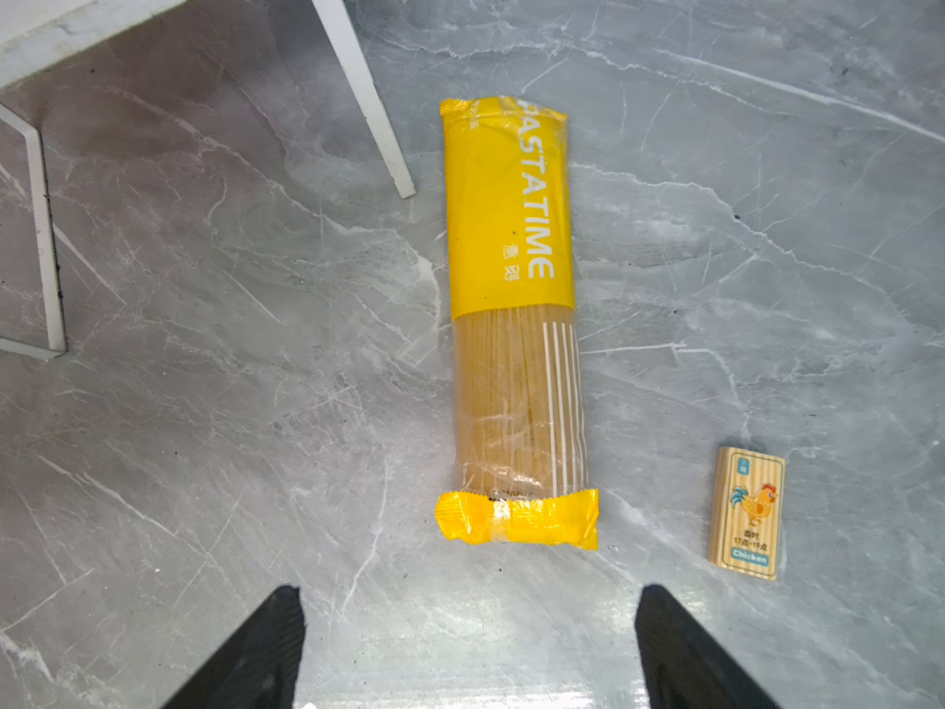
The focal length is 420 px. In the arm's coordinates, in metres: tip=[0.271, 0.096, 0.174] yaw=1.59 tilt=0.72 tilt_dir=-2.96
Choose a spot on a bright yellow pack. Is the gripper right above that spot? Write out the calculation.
Bright yellow pack: pixel (512, 261)
Spot straight below the gripper: (507, 531)
Offset right in the picture ≈ 0.006 m
Offset up in the picture ≈ 0.143 m
Picture right, in the arm's axes = (cos(yaw), sin(yaw)) = (cos(1.59), sin(1.59)) = (-0.019, 1.000)
Picture up, in the arm's axes = (-sin(yaw), cos(yaw)) = (-1.000, -0.019)
Move = offset right · picture right + offset up · picture up = 0.006 · (-0.019, 1.000) + 0.143 · (-1.000, -0.019) = (-0.143, 0.003) m
New position = tip + move = (0.271, 0.096) + (-0.143, 0.003) = (0.128, 0.099) m
Length of the move = √((-0.143)² + 0.003²) = 0.143 m
Lined up (within 0.02 m)? 0.143 ≥ 0.02, so no
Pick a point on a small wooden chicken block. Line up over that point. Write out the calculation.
Small wooden chicken block: pixel (748, 513)
Spot straight below the gripper: (507, 531)
Offset right in the picture ≈ 0.127 m
Offset up in the picture ≈ 0.007 m
Picture right, in the arm's axes = (cos(yaw), sin(yaw)) = (cos(1.59), sin(1.59)) = (-0.019, 1.000)
Picture up, in the arm's axes = (-sin(yaw), cos(yaw)) = (-1.000, -0.019)
Move = offset right · picture right + offset up · picture up = 0.127 · (-0.019, 1.000) + 0.007 · (-1.000, -0.019) = (-0.009, 0.127) m
New position = tip + move = (0.271, 0.096) + (-0.009, 0.127) = (0.262, 0.223) m
Length of the move = √((-0.009)² + 0.127²) = 0.127 m
Lined up before moving (within 0.02 m)? 0.127 ≥ 0.02, so no
